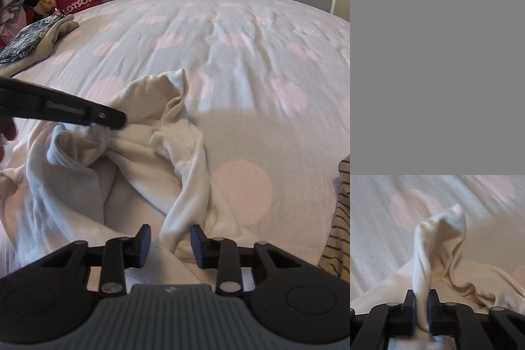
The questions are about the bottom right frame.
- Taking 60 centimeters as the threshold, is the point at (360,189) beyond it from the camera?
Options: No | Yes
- No
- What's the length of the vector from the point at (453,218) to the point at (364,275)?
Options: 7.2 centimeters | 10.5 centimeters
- 10.5 centimeters
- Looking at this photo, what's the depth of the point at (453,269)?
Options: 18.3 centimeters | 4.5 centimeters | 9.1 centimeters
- 18.3 centimeters
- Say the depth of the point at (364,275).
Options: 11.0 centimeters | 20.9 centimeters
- 20.9 centimeters
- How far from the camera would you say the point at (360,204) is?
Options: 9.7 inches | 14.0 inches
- 9.7 inches
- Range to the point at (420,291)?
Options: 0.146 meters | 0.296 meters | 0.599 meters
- 0.146 meters
